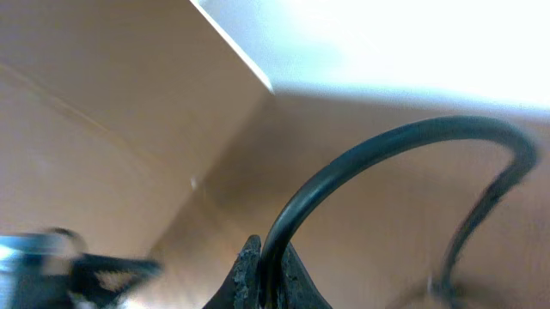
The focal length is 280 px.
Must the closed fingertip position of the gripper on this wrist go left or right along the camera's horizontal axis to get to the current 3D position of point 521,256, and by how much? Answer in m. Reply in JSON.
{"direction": "right", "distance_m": 0.299}

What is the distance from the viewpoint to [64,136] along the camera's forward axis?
70.3 centimetres

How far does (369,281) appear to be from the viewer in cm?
42.3

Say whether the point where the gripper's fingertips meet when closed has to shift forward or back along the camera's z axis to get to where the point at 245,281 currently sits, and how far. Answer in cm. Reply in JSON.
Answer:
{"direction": "back", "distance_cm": 3.0}

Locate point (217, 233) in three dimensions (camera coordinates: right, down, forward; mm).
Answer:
(-141, 206, 718)

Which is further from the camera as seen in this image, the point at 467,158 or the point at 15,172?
the point at 15,172

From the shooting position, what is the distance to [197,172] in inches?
36.15

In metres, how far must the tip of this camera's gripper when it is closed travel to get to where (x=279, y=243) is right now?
0.018

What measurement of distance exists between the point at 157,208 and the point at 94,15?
0.554 m

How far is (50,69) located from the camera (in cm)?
66.2

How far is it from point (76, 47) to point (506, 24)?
2.776 feet

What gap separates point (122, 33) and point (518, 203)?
88.7 cm

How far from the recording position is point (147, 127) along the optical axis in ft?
2.632

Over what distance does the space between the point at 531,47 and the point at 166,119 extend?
2.631 ft

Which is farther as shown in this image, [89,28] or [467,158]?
[89,28]

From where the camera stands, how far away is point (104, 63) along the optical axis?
714 mm

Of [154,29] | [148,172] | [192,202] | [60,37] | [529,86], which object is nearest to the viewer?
[529,86]

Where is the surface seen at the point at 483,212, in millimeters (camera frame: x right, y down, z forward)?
(291, 82, 382)

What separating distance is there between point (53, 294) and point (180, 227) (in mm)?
641

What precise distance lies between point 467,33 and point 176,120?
730mm

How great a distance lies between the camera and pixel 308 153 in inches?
26.54

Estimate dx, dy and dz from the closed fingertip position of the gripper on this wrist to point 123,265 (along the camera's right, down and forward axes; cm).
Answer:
(-15.5, 8.2, 19.3)

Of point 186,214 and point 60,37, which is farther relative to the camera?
point 186,214

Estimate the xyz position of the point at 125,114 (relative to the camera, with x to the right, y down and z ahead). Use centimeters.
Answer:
(-40.5, -10.7, 76.6)

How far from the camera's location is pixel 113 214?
804mm

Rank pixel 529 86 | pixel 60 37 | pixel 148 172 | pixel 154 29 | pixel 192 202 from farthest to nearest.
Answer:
1. pixel 192 202
2. pixel 148 172
3. pixel 154 29
4. pixel 60 37
5. pixel 529 86

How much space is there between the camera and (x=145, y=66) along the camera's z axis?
767mm
